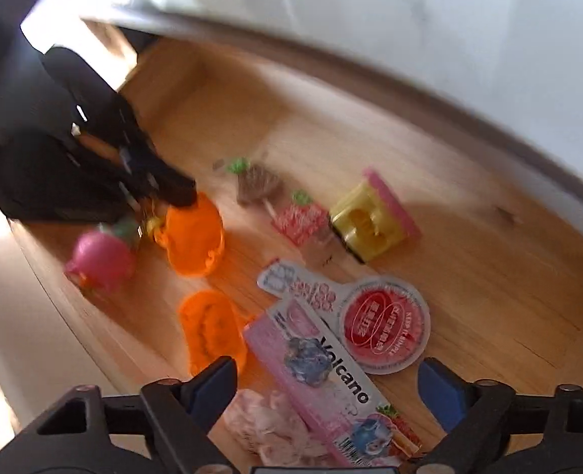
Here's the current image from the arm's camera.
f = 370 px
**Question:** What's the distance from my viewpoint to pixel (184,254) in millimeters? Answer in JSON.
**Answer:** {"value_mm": 244}

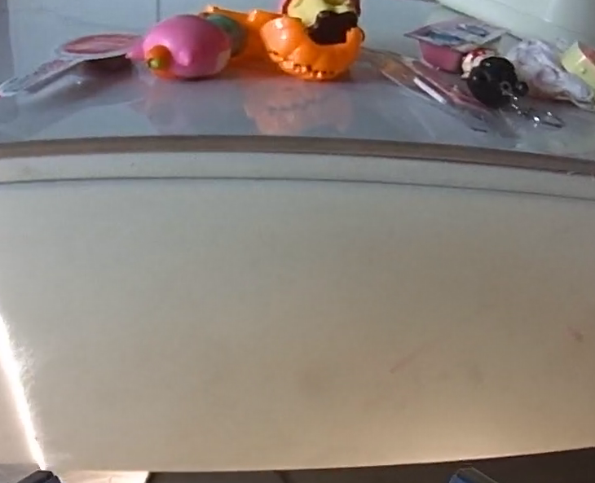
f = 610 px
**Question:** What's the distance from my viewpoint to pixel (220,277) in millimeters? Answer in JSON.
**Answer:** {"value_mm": 315}

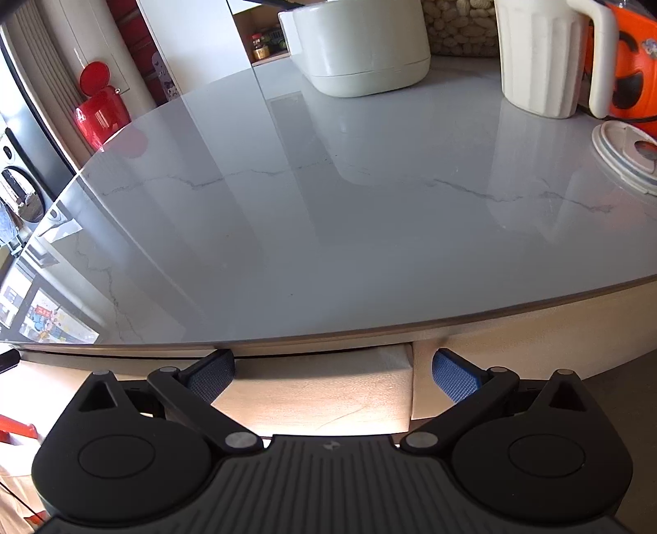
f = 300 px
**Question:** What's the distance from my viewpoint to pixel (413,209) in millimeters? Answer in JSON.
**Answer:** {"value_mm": 155}

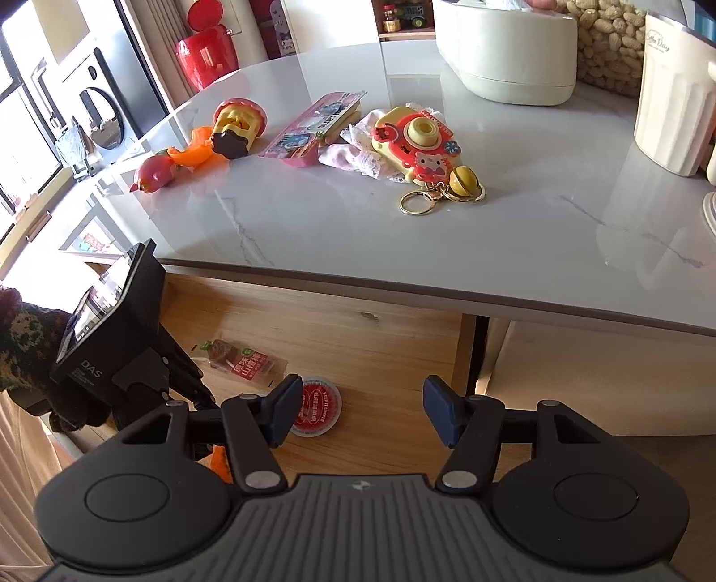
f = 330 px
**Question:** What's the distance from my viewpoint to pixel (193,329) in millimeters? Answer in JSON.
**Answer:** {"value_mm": 389}

